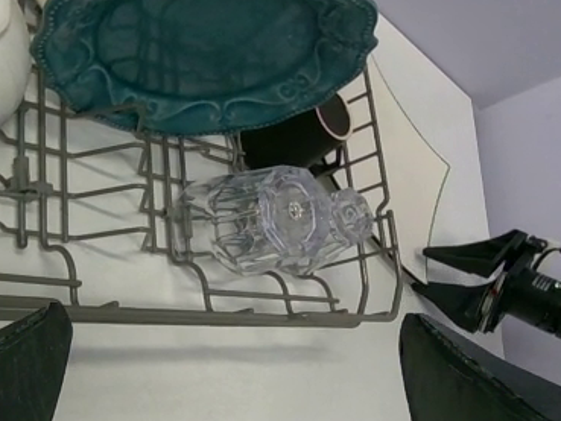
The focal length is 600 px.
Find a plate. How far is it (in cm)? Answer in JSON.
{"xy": [225, 38], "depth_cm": 37.4}
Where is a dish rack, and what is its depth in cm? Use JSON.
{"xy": [53, 213], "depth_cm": 38.5}
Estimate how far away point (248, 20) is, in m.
0.35
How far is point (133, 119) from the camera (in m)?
0.43
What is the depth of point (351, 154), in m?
0.67
